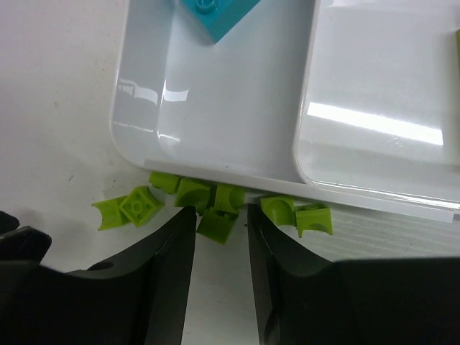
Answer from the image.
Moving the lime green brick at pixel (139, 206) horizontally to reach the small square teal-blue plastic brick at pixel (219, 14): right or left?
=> right
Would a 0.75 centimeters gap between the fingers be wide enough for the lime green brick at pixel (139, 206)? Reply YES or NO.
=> NO
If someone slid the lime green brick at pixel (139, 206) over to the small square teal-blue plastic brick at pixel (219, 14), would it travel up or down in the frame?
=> up
